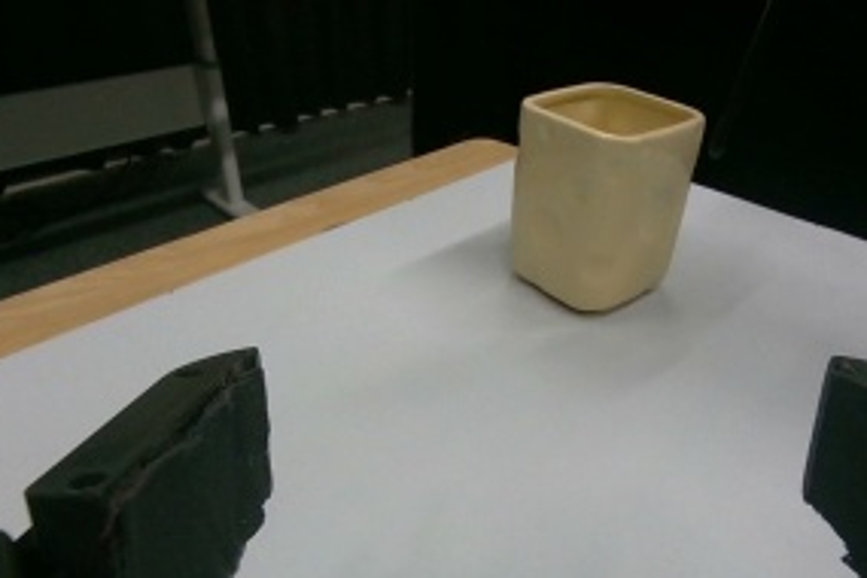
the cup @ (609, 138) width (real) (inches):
4
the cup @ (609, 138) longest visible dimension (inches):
5
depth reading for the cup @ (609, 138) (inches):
13
